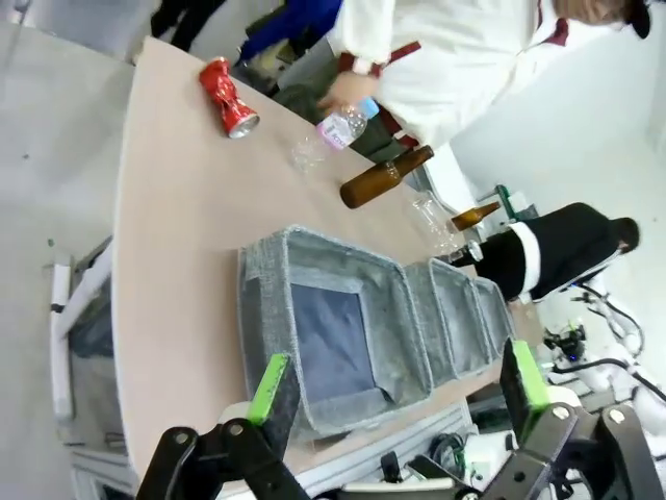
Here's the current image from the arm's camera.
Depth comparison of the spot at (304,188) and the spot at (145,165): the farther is the spot at (304,188).
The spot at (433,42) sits 66.8 cm from the camera.
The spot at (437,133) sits 85.1 cm from the camera.
